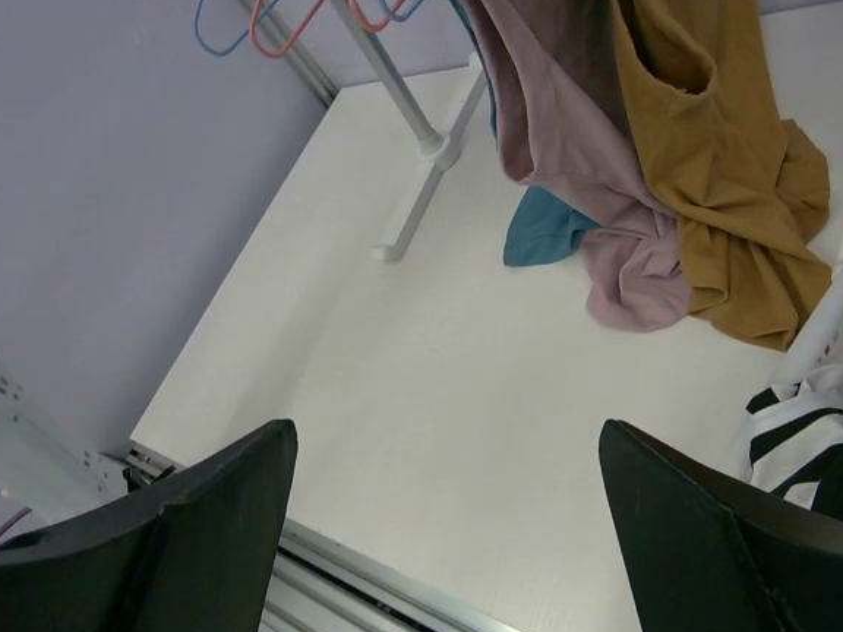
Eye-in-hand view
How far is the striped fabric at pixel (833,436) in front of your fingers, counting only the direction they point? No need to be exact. 8 centimeters.
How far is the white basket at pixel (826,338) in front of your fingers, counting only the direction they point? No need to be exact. 15 centimeters.
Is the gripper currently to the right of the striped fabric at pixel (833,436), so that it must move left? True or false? False.
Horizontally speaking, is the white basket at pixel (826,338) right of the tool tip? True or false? True.
